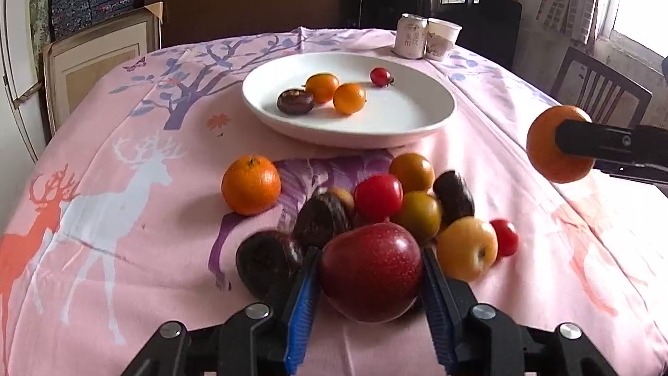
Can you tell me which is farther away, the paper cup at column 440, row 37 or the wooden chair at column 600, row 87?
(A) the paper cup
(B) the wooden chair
B
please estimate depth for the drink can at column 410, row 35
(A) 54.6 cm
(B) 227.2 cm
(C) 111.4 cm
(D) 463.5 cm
A
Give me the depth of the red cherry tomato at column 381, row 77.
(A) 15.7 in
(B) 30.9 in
A
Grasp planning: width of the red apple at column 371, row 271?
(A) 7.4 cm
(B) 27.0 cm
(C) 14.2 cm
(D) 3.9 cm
D
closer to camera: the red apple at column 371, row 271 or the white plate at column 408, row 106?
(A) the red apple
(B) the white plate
A
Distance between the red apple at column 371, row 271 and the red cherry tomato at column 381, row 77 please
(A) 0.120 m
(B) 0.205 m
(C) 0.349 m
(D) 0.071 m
C
